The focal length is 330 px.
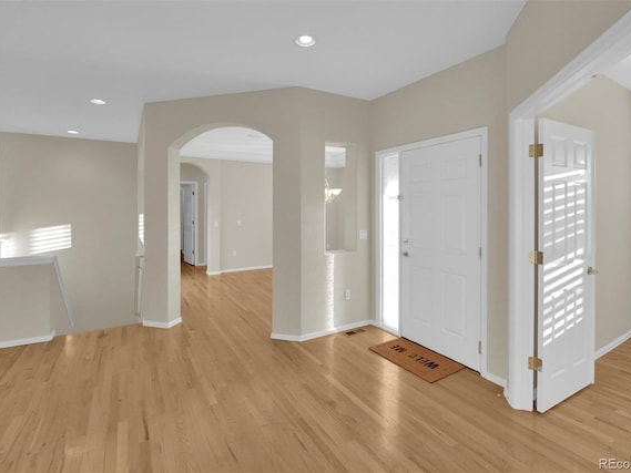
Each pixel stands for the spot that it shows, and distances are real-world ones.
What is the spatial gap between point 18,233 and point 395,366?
21.0 ft

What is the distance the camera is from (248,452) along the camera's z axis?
6.11 ft

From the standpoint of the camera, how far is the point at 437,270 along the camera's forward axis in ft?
10.4

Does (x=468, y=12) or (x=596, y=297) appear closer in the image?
(x=468, y=12)

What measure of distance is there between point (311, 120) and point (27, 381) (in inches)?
135

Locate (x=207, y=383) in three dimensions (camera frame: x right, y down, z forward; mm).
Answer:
(-860, 1180, 2638)

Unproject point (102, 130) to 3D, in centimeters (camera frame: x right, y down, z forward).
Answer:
(-345, -173, 535)

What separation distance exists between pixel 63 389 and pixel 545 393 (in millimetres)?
3515

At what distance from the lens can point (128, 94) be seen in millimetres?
3689

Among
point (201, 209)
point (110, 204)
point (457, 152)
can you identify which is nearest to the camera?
point (457, 152)

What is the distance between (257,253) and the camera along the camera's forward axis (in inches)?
318

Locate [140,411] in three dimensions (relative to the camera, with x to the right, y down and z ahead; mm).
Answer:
(-1199, 1199, 2258)

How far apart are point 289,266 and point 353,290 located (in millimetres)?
864

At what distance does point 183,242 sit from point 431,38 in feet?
28.3

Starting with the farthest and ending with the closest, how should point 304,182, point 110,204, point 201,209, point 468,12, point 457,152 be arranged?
point 201,209, point 110,204, point 304,182, point 457,152, point 468,12

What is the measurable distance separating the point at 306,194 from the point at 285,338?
5.14 ft

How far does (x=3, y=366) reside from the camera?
9.68 ft

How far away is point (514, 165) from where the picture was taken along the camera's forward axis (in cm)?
221

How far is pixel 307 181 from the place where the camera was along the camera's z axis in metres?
3.50

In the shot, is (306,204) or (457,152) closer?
(457,152)

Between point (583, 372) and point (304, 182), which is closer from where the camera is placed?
point (583, 372)

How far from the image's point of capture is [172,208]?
3.97 metres

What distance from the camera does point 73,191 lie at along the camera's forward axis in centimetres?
596
